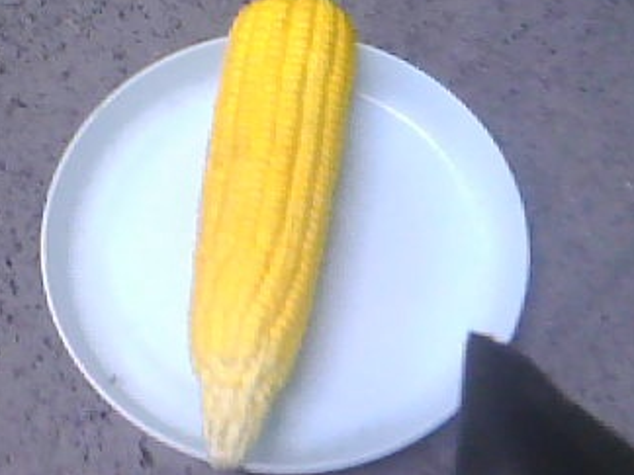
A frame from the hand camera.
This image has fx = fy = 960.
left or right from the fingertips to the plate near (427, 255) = right
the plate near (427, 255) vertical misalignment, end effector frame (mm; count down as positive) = 89
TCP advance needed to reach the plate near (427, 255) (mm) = 245
